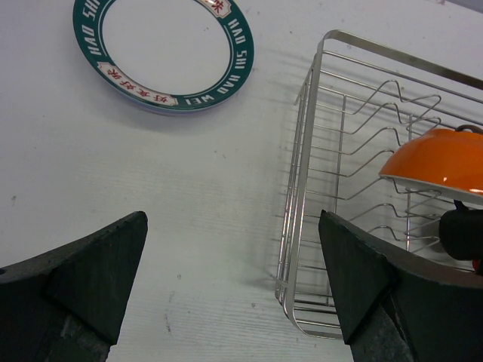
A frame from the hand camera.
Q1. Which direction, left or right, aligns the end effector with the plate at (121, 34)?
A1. left

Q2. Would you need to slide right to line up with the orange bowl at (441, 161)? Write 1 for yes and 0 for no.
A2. 1

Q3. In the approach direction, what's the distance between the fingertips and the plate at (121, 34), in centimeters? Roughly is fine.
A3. approximately 27 cm

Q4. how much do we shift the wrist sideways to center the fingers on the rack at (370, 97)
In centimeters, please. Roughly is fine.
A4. 20 cm right

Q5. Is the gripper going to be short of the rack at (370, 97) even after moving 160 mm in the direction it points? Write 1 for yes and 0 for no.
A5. 1

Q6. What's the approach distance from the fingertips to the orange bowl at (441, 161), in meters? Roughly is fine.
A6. approximately 0.09 m

